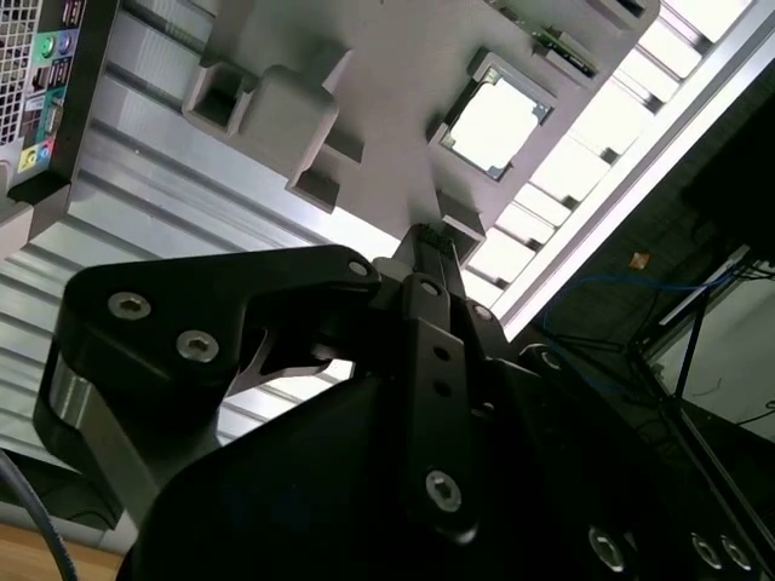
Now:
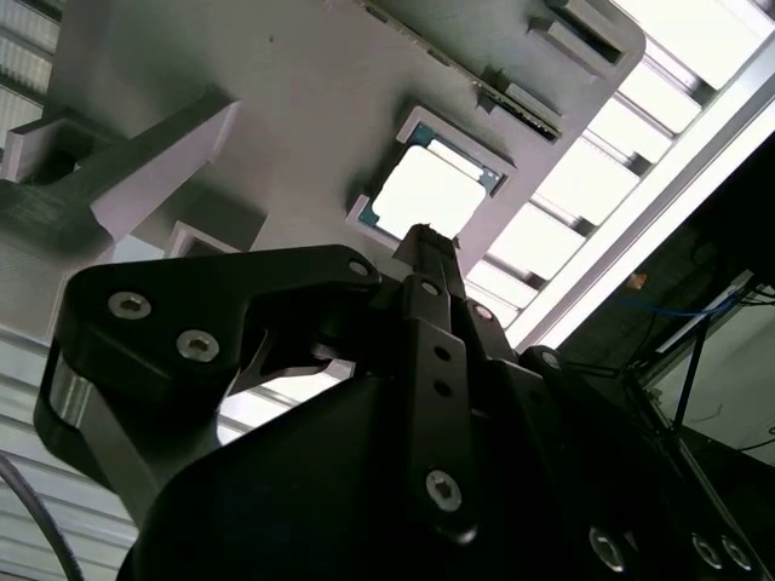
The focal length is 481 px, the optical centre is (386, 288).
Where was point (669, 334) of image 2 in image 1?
[670, 308]
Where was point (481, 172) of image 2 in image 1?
[534, 105]
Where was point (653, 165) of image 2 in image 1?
[663, 104]
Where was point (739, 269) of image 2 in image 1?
[737, 244]
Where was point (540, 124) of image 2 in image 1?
[583, 63]
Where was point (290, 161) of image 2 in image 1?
[386, 98]
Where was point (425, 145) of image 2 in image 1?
[494, 83]
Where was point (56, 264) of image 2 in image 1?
[318, 110]
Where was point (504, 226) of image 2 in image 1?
[548, 153]
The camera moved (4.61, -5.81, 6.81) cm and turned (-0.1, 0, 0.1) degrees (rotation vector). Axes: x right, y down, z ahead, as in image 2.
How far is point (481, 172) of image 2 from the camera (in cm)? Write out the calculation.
Match in image 1: (534, 105)
Lens distortion: small
Without the rotation = (534, 105) rotated by (0.1, 0, -0.1) degrees = (534, 104)
Parallax in y = 104 − 172 = -68 px
Pixels from centre = 104 − 288 = -184 px
Depth = (focal length × move down − pixels from centre × move ahead) ÷ parallax = (481 × (-5.81) − (-184) × 6.81) ÷ (-68) = (-2794.61 − (-1253.04)) ÷ (-68) = -1541.57 ÷ (-68) = 22.7 cm
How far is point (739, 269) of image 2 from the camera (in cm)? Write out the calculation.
Match in image 1: (737, 244)
Lens distortion: small
Without the rotation = (737, 244) rotated by (0.1, 0, -0.1) degrees = (737, 243)
Parallax in y = 243 − 269 = -26 px
Pixels from centre = 243 − 288 = -45 px
Depth = (focal length × move down − pixels from centre × move ahead) ÷ parallax = (481 × (-5.81) − (-45) × 6.81) ÷ (-26) = (-2794.61 − (-306.45)) ÷ (-26) = -2488.16 ÷ (-26) = 95.7 cm
